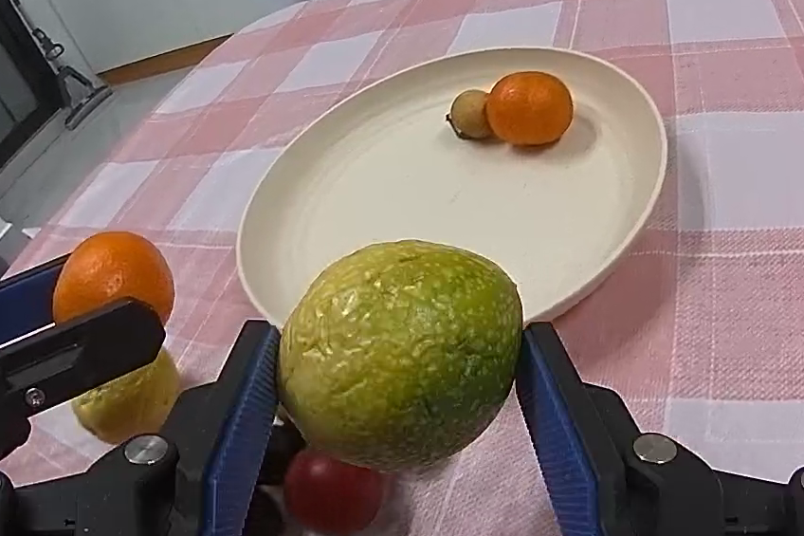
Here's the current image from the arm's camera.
Were both items moved onto the same ray from the camera without changing their distances, which would be the occluded one, the green-yellow fruit at (399,351) or the orange at (531,107)? -> the orange
Would you need to add to the orange at (531,107)'s x-coordinate to reach the centre's x? -> no
Nudging the orange at (531,107) so it sits further from the image's vertical centre line means moving it which way, left or right? -> right
Does the green-yellow fruit at (399,351) miss out on being the less distant of it and the small brown fruit at (467,116) from the lens? -> no
